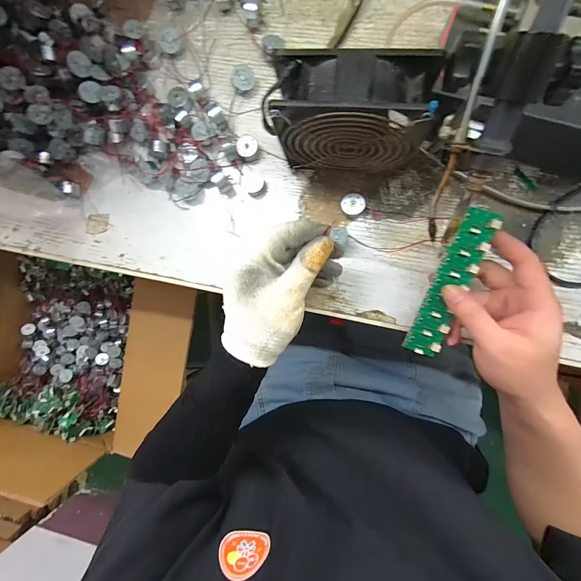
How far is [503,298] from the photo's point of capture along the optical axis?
0.859ft

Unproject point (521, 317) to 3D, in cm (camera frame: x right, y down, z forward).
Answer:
(18.7, 2.2, 24.2)

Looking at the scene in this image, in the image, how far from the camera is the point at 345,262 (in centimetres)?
32.6

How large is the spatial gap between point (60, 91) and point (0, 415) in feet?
1.919

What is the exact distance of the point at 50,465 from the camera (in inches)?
19.28

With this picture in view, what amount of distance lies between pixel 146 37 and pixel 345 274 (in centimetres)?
34.5

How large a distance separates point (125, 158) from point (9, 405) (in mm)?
560

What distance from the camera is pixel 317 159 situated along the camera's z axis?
292mm

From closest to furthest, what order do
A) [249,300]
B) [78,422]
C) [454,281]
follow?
1. [249,300]
2. [454,281]
3. [78,422]

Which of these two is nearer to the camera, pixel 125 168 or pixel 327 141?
pixel 327 141

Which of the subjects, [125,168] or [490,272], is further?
[125,168]

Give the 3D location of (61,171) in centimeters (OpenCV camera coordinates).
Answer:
(-26.9, -14.0, 35.1)

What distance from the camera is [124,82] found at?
1.050 feet

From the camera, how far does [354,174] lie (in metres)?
0.319

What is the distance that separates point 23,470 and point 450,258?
0.668 meters

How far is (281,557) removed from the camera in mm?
222

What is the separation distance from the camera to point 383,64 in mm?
204

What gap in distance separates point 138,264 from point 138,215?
0.193 ft

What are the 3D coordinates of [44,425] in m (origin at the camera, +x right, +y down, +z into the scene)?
(-0.455, 0.250, 0.552)

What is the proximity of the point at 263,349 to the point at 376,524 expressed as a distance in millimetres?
180

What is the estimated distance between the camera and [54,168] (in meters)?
0.346

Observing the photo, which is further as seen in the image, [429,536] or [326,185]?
[326,185]

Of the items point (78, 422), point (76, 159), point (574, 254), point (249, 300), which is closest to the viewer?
point (249, 300)
